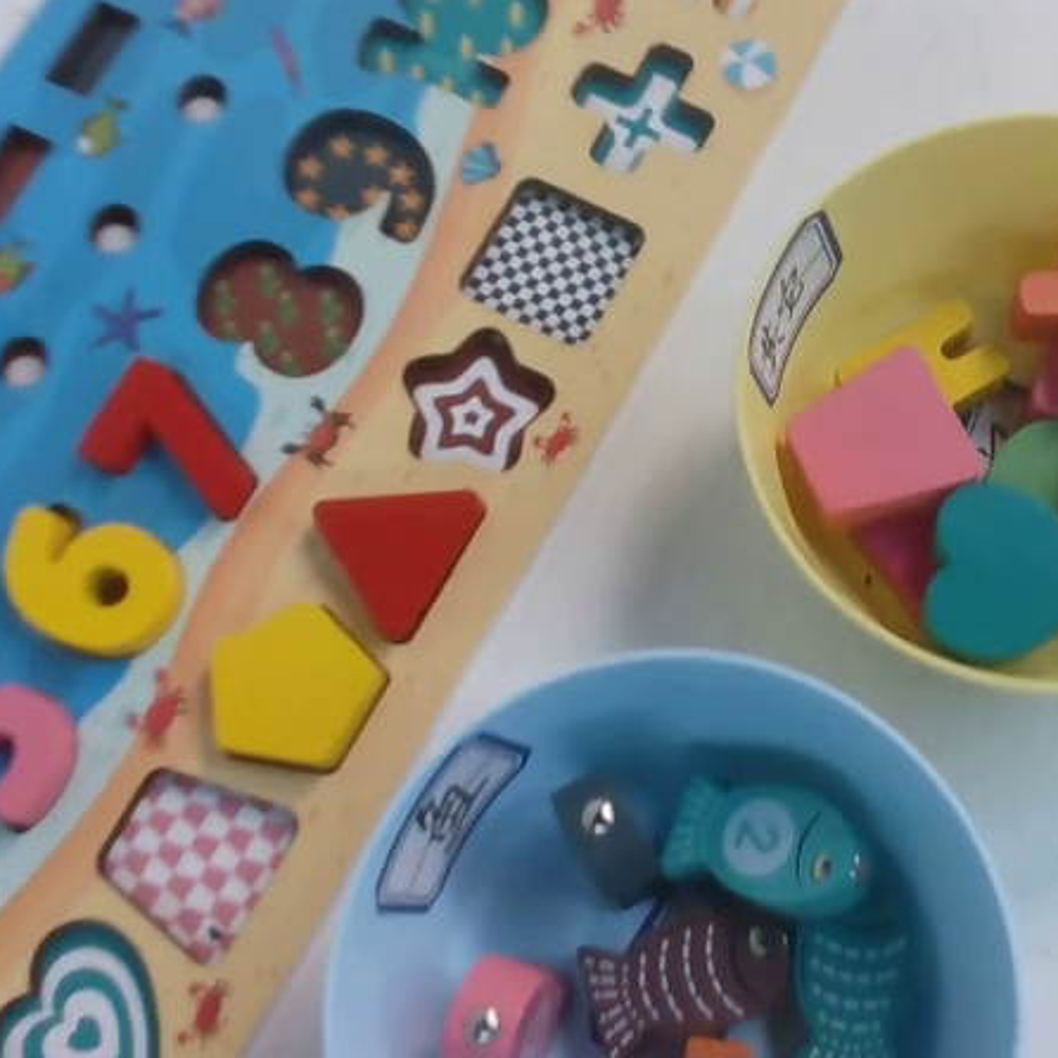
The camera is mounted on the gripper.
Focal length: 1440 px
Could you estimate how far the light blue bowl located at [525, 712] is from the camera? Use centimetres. ~25.8 cm
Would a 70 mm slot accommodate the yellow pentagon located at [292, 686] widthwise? yes
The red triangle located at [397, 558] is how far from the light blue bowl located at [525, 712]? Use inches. ~2.6 in
